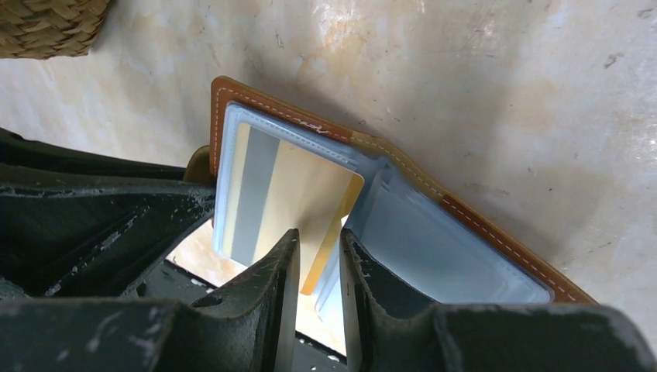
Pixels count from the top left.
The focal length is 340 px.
Which is farther out, the surface at (x=294, y=280) or the surface at (x=607, y=160)?

the surface at (x=294, y=280)

Could you estimate how far the surface at (x=29, y=173) is from the camera?

11.6 cm

What's the range from the camera to the surface at (x=546, y=95)?

9.8 cm

Is it the surface at (x=259, y=214) or the surface at (x=376, y=54) that's farther from the camera?

the surface at (x=259, y=214)

Depth of the surface at (x=260, y=80) from the viewer?

14.8 cm

Say how far the surface at (x=259, y=214) is from the surface at (x=376, y=54).

8.5 cm

What's the distance between the surface at (x=260, y=80) and the surface at (x=29, y=173)?

9.2 cm

